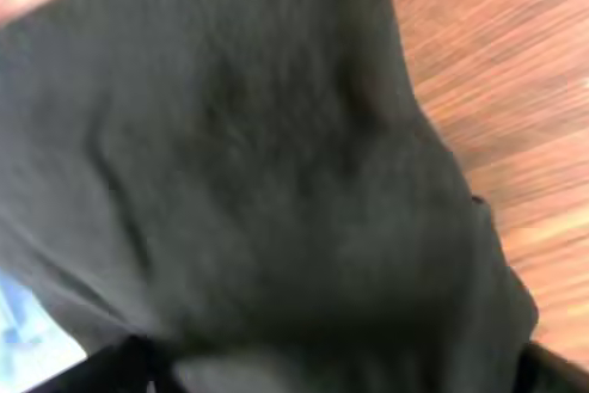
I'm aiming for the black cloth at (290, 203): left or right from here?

left

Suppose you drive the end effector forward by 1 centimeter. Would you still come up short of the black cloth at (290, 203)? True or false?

true

